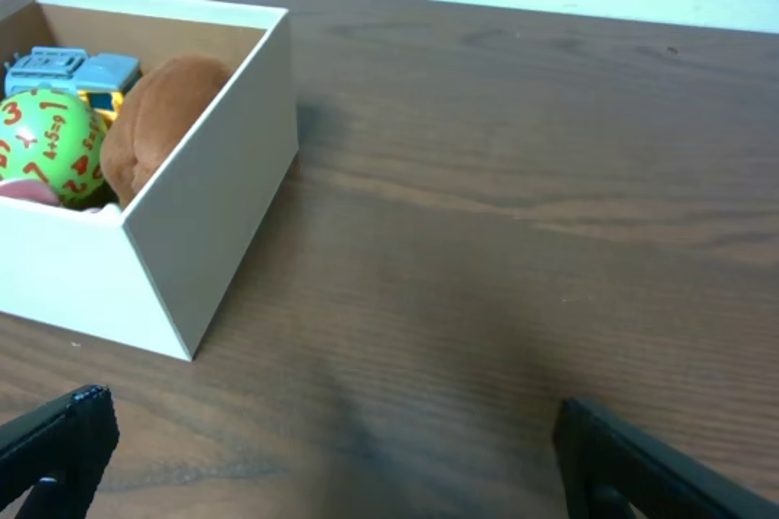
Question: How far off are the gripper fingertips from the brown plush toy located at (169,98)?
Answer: 8.3 inches.

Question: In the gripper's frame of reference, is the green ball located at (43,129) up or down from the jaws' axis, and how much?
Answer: Up by 1.2 inches.

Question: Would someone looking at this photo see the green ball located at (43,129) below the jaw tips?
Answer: No.

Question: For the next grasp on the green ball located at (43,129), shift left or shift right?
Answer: Left.

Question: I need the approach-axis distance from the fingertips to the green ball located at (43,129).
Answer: 7.4 inches.

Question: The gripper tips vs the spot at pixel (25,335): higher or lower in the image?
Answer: Lower.

